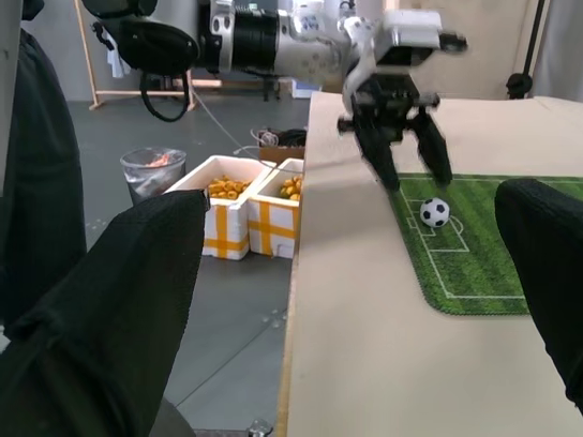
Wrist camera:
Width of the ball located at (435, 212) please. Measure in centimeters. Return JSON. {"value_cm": 2.1}
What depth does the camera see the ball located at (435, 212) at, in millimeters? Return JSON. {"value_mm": 308}
